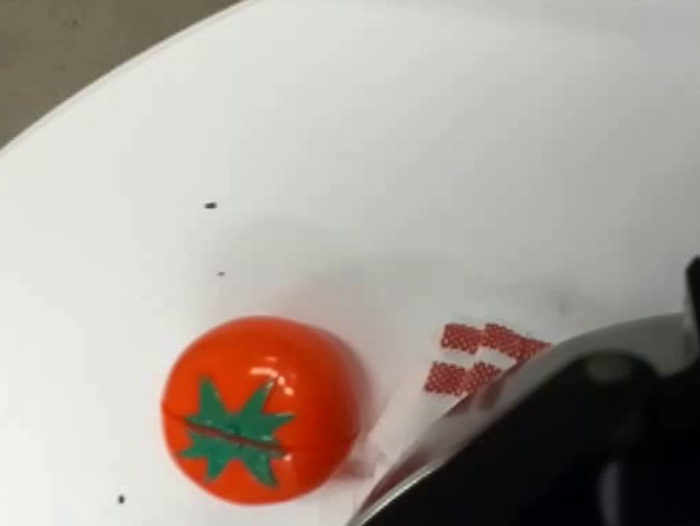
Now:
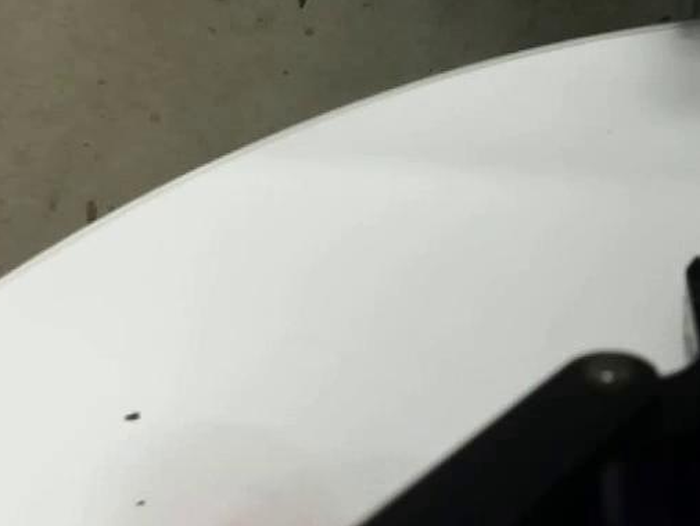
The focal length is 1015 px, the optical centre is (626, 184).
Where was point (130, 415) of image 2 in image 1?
[209, 204]
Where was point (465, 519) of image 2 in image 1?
on the gripper
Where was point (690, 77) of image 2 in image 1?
out of view
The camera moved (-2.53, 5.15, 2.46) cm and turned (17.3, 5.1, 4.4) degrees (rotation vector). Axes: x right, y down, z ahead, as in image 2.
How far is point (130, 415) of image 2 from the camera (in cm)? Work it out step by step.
In image 1: (209, 204)
Lens distortion: small
Corrected for the turn = (209, 204) rotated by (-17.3, -5.1, -4.4) degrees = (85, 570)
Disparity in y = 570 - 415 = 155 px
Pixels from centre = 570 - 184 = 386 px
Depth = (focal length * move down - pixels from centre * move ahead) / disparity = (1015 * 5.15 - 386 * 2.46) / 155 = (5227.25 - 949.56) / 155 = 4277.69 / 155 = 27.6 cm
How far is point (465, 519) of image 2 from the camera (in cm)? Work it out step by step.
In image 1: it moves with the camera, so can't triangulate
Depth ~ 9.4 cm
